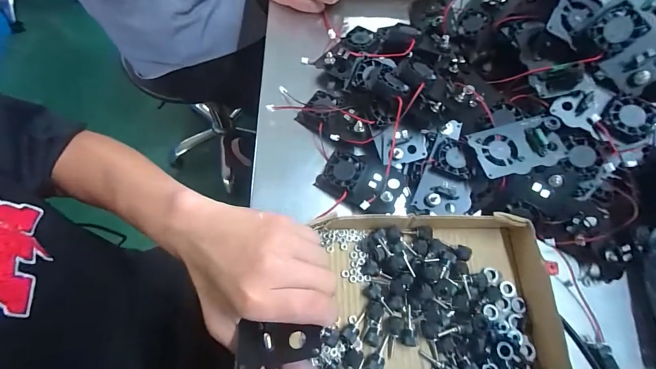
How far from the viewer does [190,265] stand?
22.1 centimetres

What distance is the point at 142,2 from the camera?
511 mm

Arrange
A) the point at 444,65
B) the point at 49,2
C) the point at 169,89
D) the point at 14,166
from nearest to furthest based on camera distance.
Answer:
the point at 14,166
the point at 444,65
the point at 169,89
the point at 49,2

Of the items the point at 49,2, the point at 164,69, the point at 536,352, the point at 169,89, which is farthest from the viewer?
the point at 49,2

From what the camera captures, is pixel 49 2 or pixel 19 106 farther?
pixel 49 2

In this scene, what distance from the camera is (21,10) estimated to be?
127.3 cm

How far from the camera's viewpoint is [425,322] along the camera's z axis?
0.290 metres

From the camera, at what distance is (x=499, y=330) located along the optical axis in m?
0.291

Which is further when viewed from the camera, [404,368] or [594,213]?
[594,213]

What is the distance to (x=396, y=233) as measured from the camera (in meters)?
0.319

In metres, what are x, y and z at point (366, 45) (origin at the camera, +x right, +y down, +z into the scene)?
(0.049, -0.178, 0.389)

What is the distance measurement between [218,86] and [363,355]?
0.628 metres

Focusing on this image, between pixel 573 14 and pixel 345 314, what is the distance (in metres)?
0.389

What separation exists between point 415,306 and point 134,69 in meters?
0.652

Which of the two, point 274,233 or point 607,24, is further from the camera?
point 607,24

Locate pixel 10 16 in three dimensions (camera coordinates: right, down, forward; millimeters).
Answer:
(-1311, -693, 1254)

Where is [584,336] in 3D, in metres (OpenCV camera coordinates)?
(0.264, 0.157, 0.312)

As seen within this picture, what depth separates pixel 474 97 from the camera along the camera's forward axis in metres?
0.358

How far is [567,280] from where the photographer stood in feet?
1.093

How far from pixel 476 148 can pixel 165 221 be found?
0.302 meters

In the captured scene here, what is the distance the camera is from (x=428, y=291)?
0.287 metres

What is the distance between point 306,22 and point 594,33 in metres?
0.345

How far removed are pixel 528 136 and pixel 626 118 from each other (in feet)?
0.304
